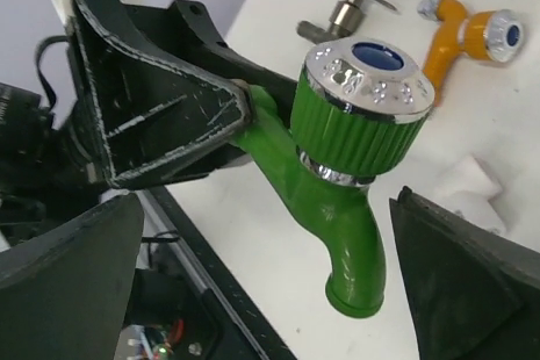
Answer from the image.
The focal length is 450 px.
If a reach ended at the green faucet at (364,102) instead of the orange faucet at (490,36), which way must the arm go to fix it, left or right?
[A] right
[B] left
A
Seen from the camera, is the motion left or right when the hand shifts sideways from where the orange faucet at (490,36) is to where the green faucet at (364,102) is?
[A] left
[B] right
A
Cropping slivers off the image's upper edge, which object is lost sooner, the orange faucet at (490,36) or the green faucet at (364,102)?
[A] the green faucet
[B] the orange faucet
B
